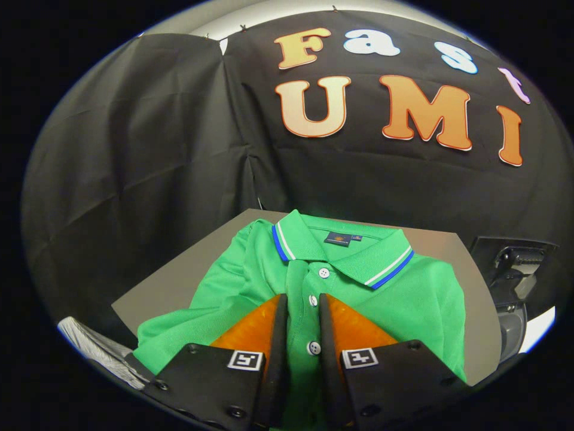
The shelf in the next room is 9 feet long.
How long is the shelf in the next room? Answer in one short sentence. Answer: The shelf in the next room is 9 feet long.
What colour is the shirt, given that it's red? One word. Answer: Green
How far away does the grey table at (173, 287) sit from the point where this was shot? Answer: 216 millimeters
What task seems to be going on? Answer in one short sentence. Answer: A gripper seems to be handling a polo shirt laid on a table, perhaps to fasten its buttons or fold it.
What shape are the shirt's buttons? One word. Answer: Round
